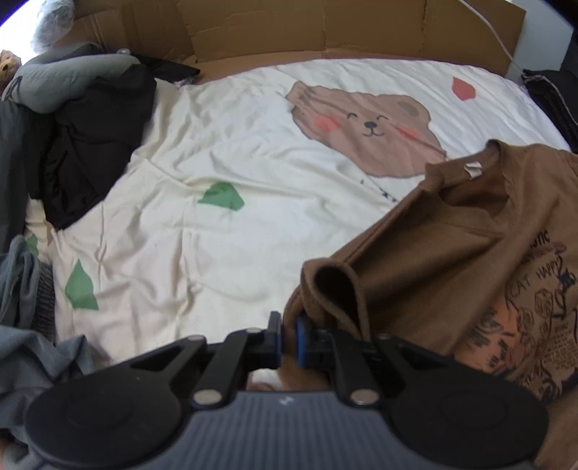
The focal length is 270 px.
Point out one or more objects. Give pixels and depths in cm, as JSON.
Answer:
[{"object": "bear-print sheet", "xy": [224, 152], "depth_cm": 30.8}]

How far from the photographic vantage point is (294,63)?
0.397m

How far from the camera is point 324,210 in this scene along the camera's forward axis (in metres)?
0.263

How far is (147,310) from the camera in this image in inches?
9.22

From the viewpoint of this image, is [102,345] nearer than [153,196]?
Yes

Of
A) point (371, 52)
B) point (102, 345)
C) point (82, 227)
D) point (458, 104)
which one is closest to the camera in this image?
point (102, 345)

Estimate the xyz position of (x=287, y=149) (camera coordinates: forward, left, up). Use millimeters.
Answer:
(298, 4, 123)

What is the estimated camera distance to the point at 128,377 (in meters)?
0.060

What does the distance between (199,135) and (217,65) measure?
0.935 ft

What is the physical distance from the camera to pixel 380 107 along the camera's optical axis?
32.3 cm

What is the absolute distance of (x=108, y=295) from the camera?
0.756ft

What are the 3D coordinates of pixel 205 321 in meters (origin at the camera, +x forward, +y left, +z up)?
(0.233, 0.079, -0.064)

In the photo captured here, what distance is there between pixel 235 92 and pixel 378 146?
24.4cm

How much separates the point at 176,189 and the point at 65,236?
0.186 metres

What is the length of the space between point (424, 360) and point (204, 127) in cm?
37.4

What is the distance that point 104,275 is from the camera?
233 mm

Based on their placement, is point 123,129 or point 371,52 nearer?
point 123,129

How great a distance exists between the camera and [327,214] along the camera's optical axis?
26.1cm
